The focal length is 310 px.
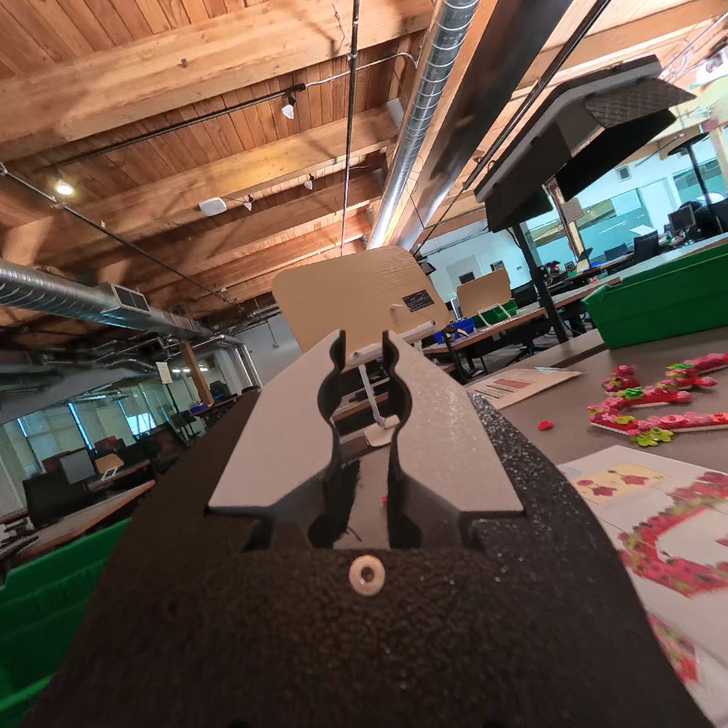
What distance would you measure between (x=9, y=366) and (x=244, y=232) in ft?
13.517

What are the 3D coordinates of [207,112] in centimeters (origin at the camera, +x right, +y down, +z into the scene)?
(-139.4, -223.9, 271.5)

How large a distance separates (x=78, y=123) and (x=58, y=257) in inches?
73.95

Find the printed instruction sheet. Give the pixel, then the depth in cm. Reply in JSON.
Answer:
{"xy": [646, 512], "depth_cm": 19.4}

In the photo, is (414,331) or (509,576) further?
(414,331)

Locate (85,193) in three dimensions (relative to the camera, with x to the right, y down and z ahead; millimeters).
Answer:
(-2756, -1691, 3023)

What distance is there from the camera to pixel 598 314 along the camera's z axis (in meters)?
0.546

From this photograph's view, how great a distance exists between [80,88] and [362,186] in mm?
3352

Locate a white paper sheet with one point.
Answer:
[516, 384]

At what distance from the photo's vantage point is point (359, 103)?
10.820 feet

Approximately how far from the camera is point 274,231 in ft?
15.009

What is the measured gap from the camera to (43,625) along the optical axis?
275 millimetres

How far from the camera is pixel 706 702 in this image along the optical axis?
0.347 feet

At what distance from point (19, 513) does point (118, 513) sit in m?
3.057

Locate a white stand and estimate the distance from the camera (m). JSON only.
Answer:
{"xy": [366, 354], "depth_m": 0.552}

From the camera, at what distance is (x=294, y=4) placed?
6.971ft

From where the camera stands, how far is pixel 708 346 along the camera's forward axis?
0.410 m

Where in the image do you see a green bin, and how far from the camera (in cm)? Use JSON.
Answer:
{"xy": [661, 303], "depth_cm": 48.4}

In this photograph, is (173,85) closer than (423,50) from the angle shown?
Yes

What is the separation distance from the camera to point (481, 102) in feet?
8.676

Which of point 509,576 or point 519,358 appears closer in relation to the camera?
point 509,576
